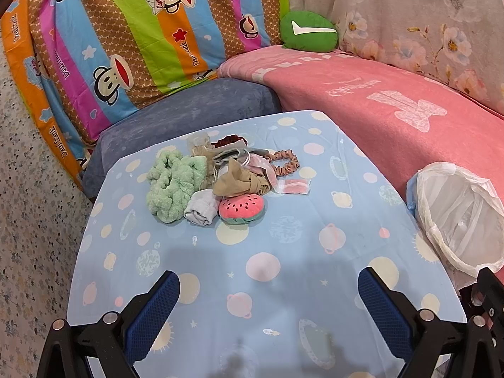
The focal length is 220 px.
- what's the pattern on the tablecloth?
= It has pale dots and little planet shapes on light blue.
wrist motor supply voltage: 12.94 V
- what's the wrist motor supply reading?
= The wrist motor supply is at 12.94 V.
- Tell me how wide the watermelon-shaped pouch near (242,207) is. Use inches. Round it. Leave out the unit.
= 2
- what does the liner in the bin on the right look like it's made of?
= thin white plastic
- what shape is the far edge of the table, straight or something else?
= gently curved, with rounded corners
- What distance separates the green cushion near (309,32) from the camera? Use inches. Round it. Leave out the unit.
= 38
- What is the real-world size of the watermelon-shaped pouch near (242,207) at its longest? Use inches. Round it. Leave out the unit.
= 3
